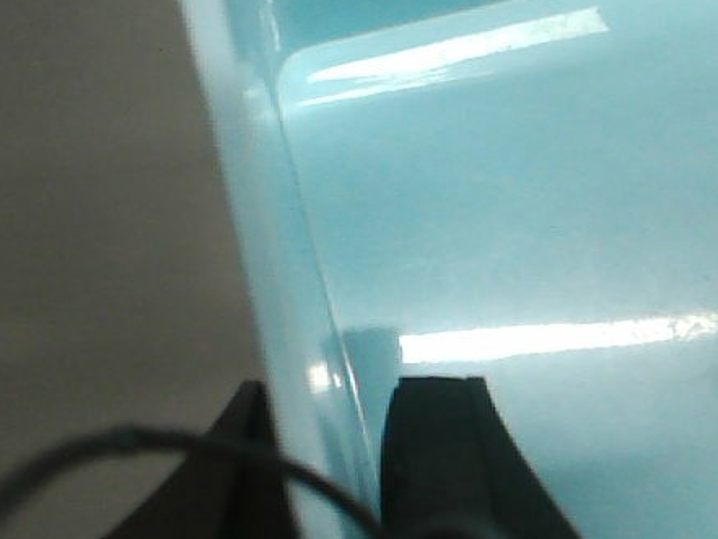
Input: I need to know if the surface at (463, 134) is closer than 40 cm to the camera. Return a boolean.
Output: True
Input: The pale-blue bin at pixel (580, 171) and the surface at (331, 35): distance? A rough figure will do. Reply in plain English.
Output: approx 7 cm
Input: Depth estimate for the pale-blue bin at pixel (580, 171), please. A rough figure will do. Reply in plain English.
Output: It's 19 cm away.
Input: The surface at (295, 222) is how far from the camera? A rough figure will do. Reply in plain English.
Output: About 19 cm.
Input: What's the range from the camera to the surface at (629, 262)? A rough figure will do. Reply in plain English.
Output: 19 cm, roughly.
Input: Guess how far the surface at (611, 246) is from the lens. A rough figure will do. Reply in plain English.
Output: Maybe 19 cm.
